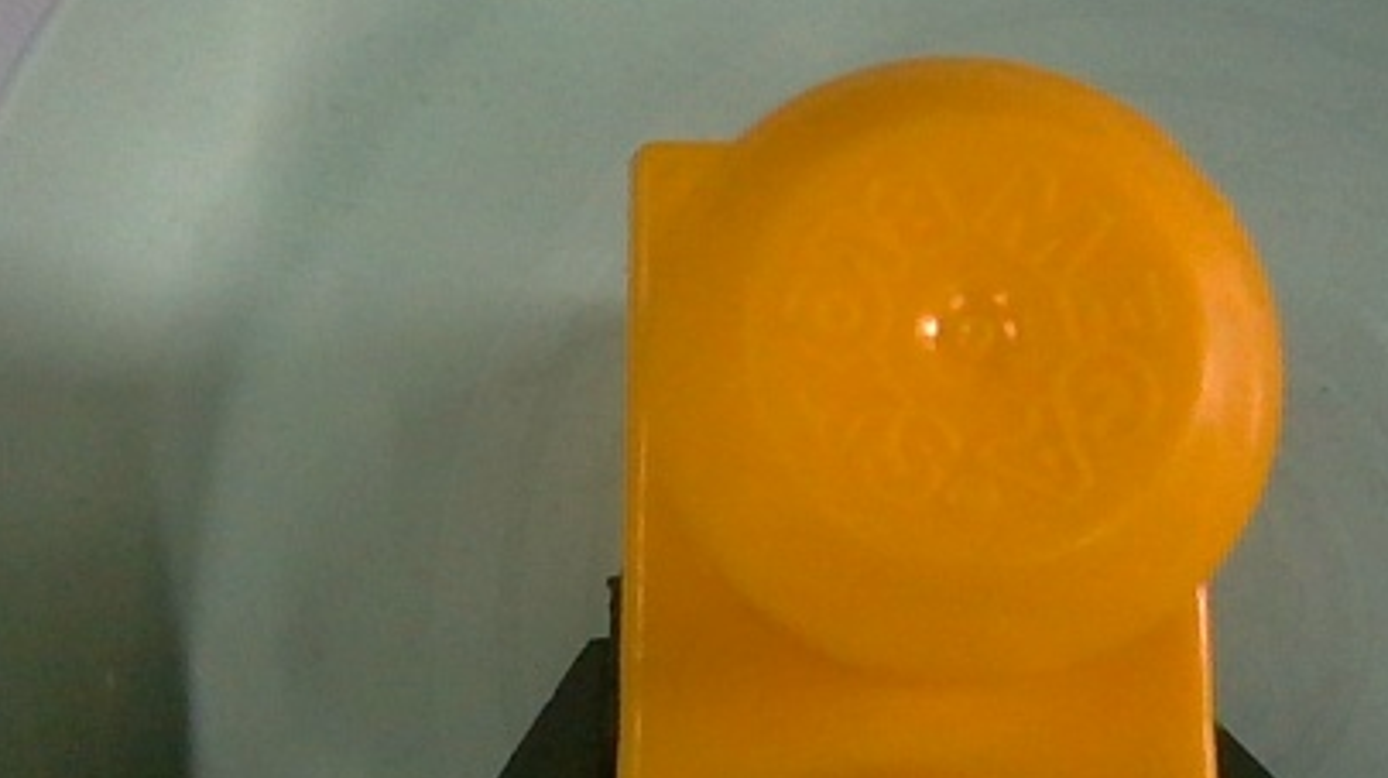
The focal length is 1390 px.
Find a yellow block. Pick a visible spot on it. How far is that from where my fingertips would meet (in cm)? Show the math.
Where the fingertips would meet: pixel (847, 702), depth: about 10.0 cm
Yellow block: pixel (954, 673), depth: about 6.6 cm
Ahead = object depth - fingertip depth = 6.6 - 10.0 = -3.4 cm
Right of the fingertips: about 0.2 cm
Down from the fingertips: about -0.9 cm
Distance = sqrt(ahead^2 + right^2 + down^2) = sqrt((-3.4)^2 + 0.2^2 + (-0.9)^2) = 3.5 cm
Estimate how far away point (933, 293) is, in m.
0.062
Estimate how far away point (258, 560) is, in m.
0.109
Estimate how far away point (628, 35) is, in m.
0.113
